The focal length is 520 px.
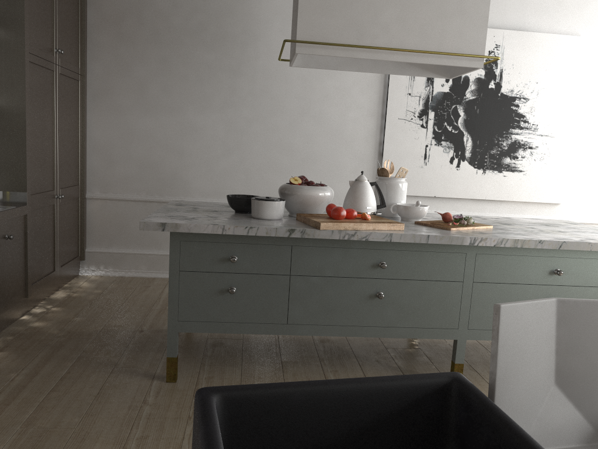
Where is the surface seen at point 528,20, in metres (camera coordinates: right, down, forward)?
(1.79, -1.59, 4.04)

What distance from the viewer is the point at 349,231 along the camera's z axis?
2.15 m

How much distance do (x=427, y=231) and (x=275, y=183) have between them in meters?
1.96

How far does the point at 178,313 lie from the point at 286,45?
8.03 feet

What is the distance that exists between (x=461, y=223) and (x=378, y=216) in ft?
1.47

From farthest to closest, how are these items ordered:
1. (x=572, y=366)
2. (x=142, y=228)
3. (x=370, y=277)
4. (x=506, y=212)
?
(x=506, y=212), (x=370, y=277), (x=142, y=228), (x=572, y=366)

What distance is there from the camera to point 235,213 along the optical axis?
249 cm

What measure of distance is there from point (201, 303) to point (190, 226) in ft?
1.19

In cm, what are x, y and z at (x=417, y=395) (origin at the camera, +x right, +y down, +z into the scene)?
(24, 35, 106)

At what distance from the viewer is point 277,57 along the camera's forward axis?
391 cm

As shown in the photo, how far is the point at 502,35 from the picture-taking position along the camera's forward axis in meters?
4.00

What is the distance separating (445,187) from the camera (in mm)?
4132

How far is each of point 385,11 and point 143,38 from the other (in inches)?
83.8

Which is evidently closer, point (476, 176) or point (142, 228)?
point (142, 228)

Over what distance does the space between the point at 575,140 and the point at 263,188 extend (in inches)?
101

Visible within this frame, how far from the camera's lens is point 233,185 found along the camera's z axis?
402cm

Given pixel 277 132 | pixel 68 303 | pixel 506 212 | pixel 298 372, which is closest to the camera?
pixel 298 372

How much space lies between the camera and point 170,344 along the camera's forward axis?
2247 mm

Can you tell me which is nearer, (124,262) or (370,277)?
(370,277)

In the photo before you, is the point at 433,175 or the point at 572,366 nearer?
the point at 572,366

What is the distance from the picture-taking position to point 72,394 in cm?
211

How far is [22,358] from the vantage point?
95.4 inches

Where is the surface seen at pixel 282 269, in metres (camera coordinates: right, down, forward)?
(-0.07, 0.20, 2.24)
